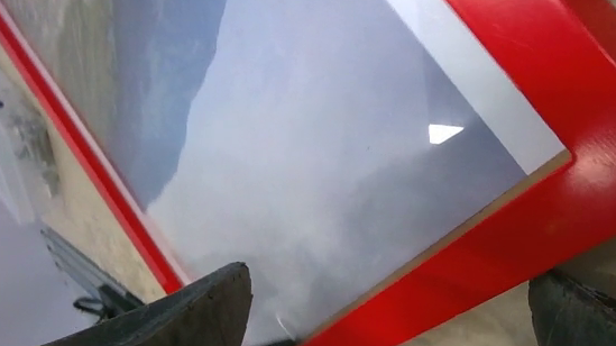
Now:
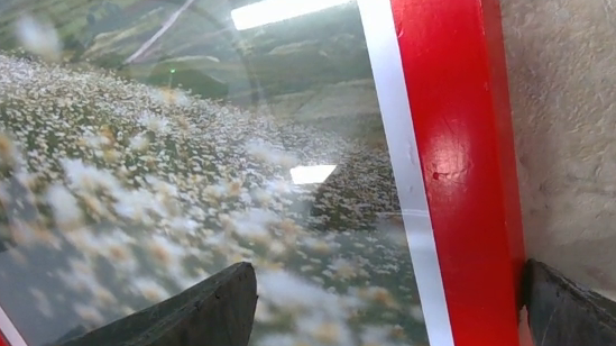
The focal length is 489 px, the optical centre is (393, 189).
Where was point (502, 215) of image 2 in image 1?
moved
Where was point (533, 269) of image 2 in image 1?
on the gripper
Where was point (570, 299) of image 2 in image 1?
on the gripper
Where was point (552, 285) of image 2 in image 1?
on the gripper
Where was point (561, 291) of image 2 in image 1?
on the gripper
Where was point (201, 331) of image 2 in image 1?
on the gripper
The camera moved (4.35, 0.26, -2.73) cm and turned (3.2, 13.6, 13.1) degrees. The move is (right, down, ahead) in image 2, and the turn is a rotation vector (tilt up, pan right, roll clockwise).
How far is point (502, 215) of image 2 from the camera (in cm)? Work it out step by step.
Match in image 1: it moved, so can't triangulate
Depth by eye ≈ 12.5 cm
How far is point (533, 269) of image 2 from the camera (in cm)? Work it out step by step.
Match in image 1: it moves with the camera, so can't triangulate
Depth by eye ≈ 14.0 cm
